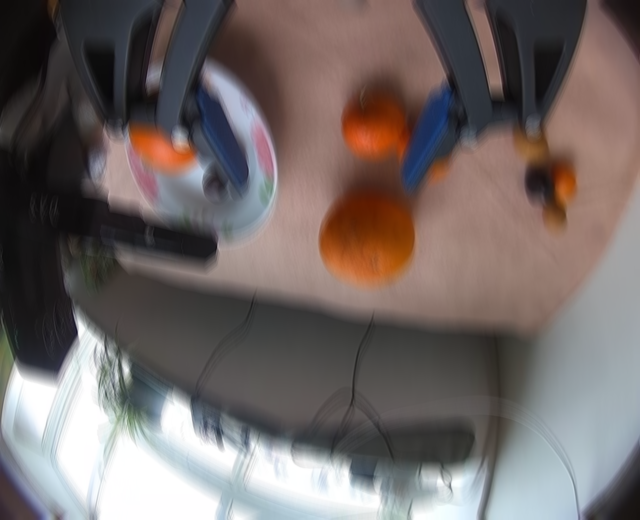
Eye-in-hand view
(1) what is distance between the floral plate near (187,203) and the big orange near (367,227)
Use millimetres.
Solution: 189mm
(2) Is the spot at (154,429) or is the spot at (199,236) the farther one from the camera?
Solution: The spot at (154,429)
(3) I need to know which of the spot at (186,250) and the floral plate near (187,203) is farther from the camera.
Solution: The floral plate near (187,203)
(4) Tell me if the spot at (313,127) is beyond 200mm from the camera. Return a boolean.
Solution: False
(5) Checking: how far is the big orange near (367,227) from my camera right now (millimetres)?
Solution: 162mm
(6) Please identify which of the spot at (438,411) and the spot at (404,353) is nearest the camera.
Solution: The spot at (438,411)
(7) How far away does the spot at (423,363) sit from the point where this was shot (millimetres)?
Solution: 369mm
